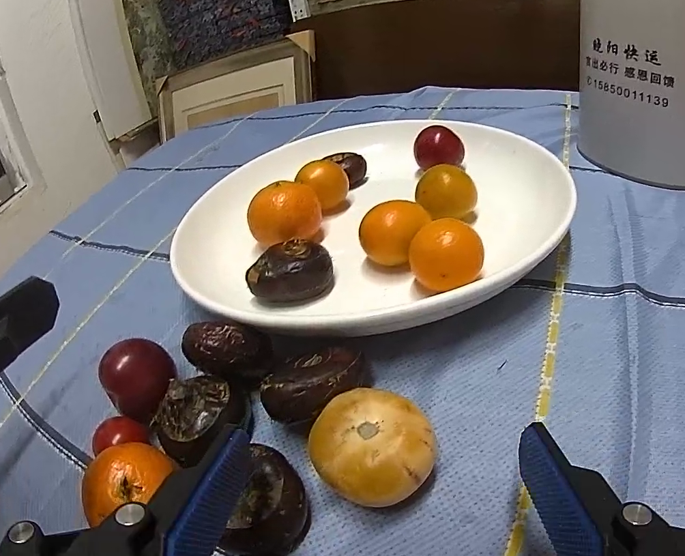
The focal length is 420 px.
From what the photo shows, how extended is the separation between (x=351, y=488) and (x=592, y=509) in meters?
0.08

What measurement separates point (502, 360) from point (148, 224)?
36.1 cm

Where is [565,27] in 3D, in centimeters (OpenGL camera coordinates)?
(53.0, 64.8, -80.6)

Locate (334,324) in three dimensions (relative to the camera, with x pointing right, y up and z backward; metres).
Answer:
(-0.003, -0.018, -0.163)

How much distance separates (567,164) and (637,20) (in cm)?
14.5

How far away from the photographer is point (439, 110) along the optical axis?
47.1cm

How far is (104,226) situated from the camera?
431 mm

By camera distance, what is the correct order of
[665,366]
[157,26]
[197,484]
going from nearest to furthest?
[197,484]
[665,366]
[157,26]

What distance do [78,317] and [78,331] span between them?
0.02m

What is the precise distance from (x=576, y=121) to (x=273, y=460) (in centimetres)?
44.4

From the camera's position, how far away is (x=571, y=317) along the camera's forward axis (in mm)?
182

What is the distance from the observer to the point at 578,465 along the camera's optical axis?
12.3 centimetres

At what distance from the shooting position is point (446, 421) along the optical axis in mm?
155

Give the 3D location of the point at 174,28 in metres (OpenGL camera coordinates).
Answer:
(-0.667, 0.970, -1.321)

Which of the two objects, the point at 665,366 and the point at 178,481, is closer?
the point at 178,481

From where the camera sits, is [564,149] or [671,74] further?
[564,149]

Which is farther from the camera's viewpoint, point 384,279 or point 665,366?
point 384,279

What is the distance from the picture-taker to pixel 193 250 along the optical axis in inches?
10.25

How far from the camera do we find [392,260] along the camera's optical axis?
8.46 inches

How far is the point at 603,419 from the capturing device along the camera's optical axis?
13.5 cm

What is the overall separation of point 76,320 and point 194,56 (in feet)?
4.70

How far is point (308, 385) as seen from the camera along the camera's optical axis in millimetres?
149

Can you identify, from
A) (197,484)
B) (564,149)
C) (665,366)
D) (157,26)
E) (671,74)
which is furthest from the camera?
(157,26)
